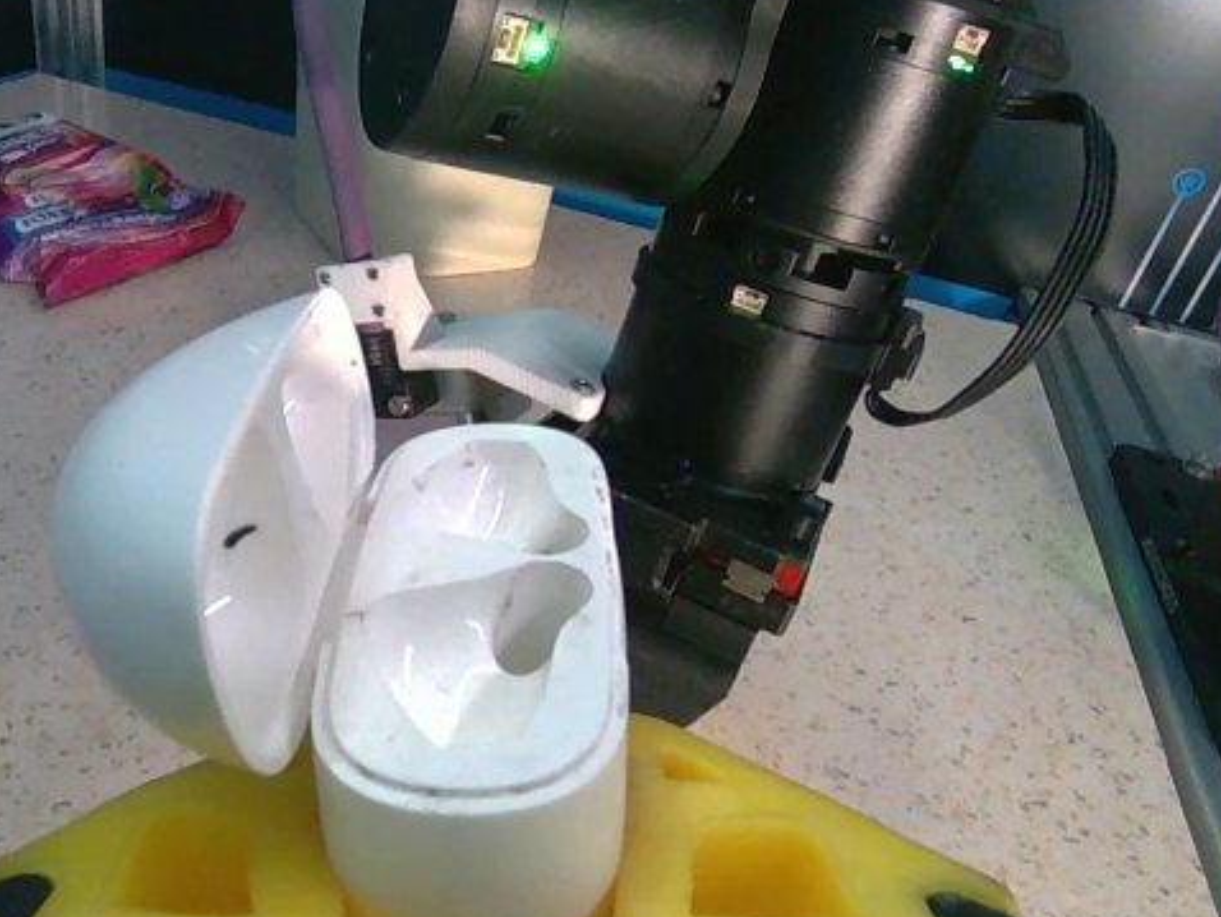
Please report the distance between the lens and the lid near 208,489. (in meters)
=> Approximately 0.059 meters.
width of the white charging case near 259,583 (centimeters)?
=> Approximately 4.4 centimeters.
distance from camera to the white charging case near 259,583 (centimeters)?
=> The camera is 6.5 centimeters from the white charging case near 259,583.
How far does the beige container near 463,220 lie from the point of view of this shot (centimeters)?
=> Maybe 52.2 centimeters.
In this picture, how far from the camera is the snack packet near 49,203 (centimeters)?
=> Roughly 46.7 centimeters from the viewpoint.
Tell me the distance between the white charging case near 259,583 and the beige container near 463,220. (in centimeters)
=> roughly 47.1 centimeters
